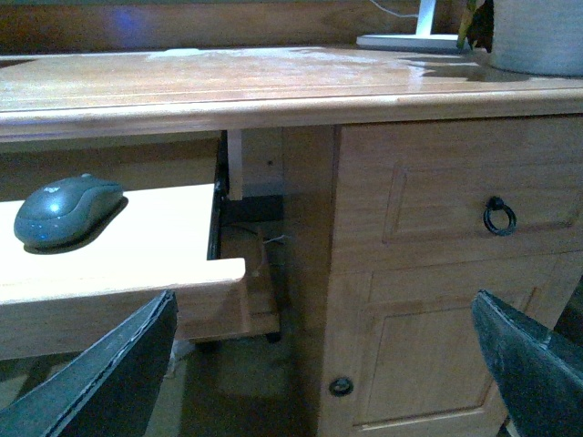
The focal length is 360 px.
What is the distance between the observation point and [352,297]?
0.48 meters

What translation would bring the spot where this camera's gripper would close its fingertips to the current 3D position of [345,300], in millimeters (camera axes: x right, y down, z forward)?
(64, 82, 386)

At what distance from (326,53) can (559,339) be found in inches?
26.44

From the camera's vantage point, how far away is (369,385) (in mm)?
600

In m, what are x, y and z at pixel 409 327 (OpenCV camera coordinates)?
(0.173, 0.154, 0.534)

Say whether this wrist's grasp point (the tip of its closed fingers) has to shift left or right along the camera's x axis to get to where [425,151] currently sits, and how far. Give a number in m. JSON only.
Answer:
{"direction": "right", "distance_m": 0.130}

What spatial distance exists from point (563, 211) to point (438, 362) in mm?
300

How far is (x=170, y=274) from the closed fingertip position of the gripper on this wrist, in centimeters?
13.3

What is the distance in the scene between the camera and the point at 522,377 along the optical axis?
0.271 ft

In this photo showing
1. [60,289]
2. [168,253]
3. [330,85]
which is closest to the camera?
[60,289]

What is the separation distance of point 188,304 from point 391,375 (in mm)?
492

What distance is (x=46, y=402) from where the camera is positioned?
0.202 ft

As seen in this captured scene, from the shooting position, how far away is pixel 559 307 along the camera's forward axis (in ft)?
1.84

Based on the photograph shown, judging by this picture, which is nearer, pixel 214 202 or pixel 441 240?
pixel 214 202

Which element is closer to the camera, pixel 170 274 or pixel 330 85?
pixel 170 274

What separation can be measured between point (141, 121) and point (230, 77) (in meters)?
0.16

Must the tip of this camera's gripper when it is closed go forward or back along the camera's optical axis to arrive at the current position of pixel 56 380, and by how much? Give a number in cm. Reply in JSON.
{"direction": "back", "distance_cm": 3.3}

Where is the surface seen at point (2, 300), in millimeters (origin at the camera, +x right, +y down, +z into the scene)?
(-151, 41, 187)

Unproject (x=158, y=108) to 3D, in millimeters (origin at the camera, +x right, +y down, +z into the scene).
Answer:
(-115, -99, 314)

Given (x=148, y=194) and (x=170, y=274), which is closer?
(x=170, y=274)

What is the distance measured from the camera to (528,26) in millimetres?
414

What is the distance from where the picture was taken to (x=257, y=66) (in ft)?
1.72

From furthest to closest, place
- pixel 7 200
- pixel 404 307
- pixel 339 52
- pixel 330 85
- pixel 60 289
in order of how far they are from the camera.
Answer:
pixel 339 52, pixel 404 307, pixel 330 85, pixel 7 200, pixel 60 289

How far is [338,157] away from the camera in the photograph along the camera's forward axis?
0.36m

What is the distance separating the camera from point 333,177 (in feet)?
1.27

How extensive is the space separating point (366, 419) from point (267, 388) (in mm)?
319

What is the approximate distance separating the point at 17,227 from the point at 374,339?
1.509 ft
